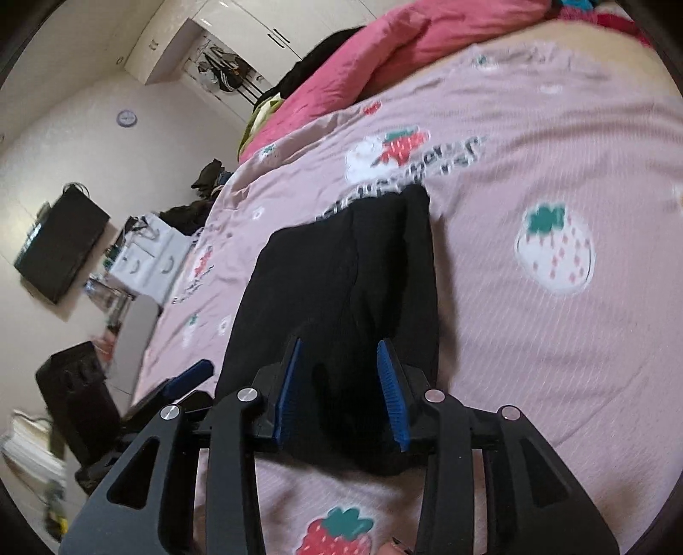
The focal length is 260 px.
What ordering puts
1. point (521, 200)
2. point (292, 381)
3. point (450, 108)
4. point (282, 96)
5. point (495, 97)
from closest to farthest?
point (292, 381), point (521, 200), point (495, 97), point (450, 108), point (282, 96)

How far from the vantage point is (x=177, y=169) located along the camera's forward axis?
80.41 inches

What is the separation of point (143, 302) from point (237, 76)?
105.02 inches

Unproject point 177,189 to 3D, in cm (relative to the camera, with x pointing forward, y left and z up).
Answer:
(201.6, 152.7, 85.5)

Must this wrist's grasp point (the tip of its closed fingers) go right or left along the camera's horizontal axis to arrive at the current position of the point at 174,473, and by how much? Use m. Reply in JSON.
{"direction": "left", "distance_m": 0.045}

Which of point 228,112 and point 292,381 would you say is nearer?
point 292,381

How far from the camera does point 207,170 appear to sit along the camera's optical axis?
204.7 cm

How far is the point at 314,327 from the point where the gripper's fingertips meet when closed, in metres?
0.043

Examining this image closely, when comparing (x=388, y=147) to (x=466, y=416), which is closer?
(x=466, y=416)

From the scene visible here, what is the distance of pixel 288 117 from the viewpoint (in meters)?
0.692

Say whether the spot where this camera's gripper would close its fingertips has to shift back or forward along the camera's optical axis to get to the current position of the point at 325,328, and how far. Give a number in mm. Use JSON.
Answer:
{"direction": "forward", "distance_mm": 33}

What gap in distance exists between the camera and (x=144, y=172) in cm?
173.6

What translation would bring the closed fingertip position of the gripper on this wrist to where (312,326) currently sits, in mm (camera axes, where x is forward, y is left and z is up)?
(41, 19, 6)

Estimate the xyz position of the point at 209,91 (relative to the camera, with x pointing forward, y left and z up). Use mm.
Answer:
(2356, 1651, 2391)

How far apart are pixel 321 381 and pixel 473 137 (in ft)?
0.948

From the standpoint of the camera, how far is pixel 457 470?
0.046 meters

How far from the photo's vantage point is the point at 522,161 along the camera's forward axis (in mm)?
176

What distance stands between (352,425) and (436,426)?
76 millimetres

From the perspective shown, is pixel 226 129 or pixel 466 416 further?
pixel 226 129

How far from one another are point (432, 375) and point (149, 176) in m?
2.628

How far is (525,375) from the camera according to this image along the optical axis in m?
0.110

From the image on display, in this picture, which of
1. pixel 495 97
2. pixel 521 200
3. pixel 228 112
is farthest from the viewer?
pixel 228 112

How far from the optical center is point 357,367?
0.455 feet

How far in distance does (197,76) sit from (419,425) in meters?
3.763

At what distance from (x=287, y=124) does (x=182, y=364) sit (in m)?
0.698

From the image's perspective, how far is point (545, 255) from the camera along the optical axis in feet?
0.449

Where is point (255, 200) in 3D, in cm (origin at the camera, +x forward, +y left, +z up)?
(58.6, 20.2, 19.2)
